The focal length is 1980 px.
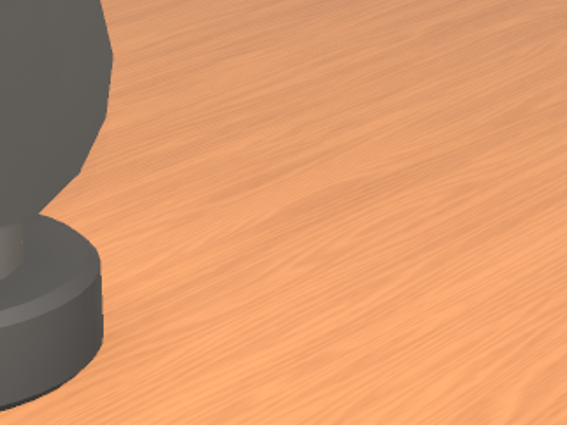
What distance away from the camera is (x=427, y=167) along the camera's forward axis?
2.882ft

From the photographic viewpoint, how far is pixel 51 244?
2.280 feet

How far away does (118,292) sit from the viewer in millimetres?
746

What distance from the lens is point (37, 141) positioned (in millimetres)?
642

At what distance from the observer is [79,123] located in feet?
2.147

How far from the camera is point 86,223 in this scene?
81.7 centimetres

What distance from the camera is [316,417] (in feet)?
2.109

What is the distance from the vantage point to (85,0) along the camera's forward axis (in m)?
0.644

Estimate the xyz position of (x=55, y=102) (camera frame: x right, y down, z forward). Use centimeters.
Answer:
(-7.4, -3.6, 64.4)

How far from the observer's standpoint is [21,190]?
642 mm
